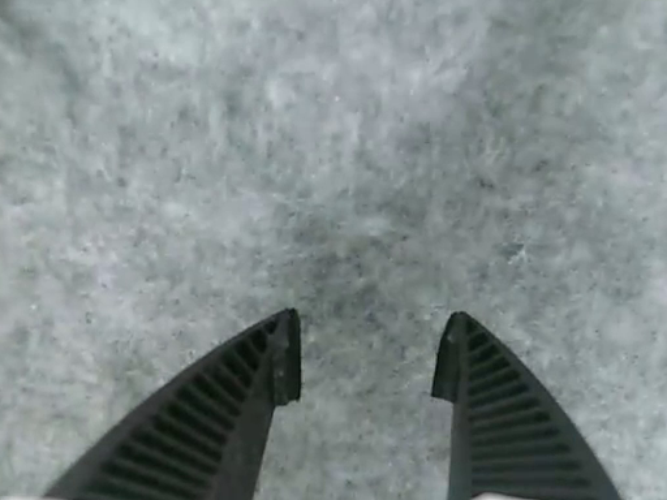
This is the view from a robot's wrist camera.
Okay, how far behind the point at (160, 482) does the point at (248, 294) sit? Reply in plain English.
The gap is 58 mm.
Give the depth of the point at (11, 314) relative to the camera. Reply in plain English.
It's roughly 136 mm from the lens.
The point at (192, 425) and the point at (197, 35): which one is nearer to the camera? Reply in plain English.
Going with the point at (192, 425).
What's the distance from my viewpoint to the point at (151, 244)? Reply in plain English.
Close to 138 mm.
